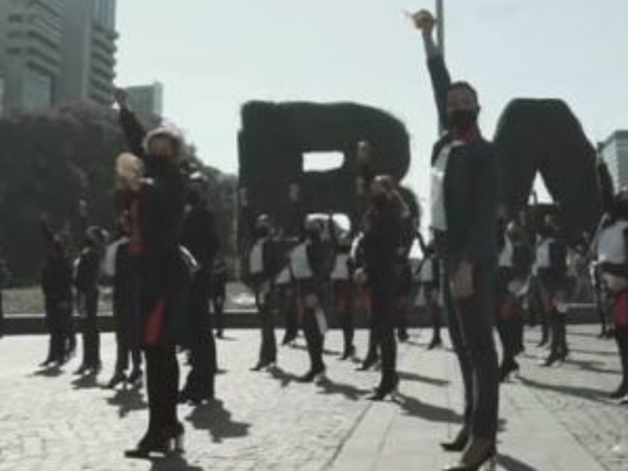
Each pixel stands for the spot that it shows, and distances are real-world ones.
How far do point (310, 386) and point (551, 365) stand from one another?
13.6ft

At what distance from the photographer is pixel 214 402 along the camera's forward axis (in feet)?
28.4

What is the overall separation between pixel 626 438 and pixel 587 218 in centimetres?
2421

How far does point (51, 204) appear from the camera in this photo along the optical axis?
5935 cm

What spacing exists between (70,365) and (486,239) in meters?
10.4

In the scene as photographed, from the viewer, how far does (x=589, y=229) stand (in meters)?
29.4

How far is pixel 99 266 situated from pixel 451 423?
7504 mm

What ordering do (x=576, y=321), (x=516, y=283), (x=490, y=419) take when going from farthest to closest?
(x=576, y=321)
(x=516, y=283)
(x=490, y=419)

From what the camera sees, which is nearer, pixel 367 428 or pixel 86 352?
pixel 367 428

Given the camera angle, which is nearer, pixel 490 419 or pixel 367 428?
pixel 490 419

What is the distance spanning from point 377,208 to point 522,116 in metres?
22.2

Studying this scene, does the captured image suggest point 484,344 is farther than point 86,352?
No

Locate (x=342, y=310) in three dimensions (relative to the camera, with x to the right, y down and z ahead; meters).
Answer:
(0.48, 1.17, 14.19)

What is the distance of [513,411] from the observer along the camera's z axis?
7.37m

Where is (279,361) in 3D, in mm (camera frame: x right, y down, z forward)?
(-479, 1881, 13779)

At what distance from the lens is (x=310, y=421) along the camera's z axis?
6946mm

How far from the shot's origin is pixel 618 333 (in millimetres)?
7860

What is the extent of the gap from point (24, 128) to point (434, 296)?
50.9 m

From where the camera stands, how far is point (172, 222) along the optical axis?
5.91 metres

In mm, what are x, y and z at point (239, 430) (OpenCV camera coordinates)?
(-521, 1416, 6733)

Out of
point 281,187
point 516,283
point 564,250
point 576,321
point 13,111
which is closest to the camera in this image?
point 516,283

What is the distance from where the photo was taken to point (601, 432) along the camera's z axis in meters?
6.06

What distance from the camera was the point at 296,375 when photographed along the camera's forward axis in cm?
1096
